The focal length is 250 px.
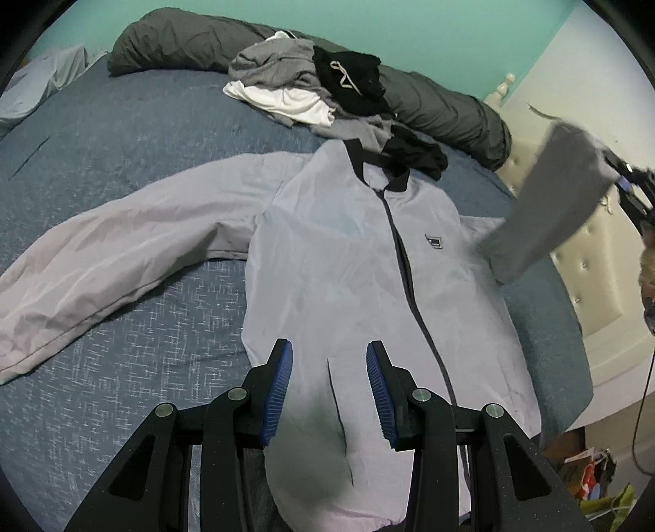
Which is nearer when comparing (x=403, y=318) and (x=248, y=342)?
(x=248, y=342)

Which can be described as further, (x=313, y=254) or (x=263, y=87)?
(x=263, y=87)

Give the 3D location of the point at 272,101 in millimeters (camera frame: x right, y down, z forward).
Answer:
(-127, -394, 433)

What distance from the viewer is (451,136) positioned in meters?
0.760

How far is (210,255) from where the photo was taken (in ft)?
0.816

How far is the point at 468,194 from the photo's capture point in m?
0.675

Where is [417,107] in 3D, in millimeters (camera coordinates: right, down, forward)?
(295, -603, 677)

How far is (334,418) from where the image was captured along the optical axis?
0.219 m

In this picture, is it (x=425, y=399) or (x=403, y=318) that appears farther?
(x=403, y=318)

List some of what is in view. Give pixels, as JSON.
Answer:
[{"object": "cream tufted headboard", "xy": [593, 253]}, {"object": "bed", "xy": [123, 172]}]

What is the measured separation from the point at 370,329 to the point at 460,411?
0.687ft

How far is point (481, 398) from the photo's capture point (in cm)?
29.4

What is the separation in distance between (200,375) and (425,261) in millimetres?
345

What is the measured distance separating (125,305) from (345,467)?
10.57 inches

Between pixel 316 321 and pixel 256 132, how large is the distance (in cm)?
38.1

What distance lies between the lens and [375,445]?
213 millimetres

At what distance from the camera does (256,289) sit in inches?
9.69

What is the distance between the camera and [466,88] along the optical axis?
84.9cm
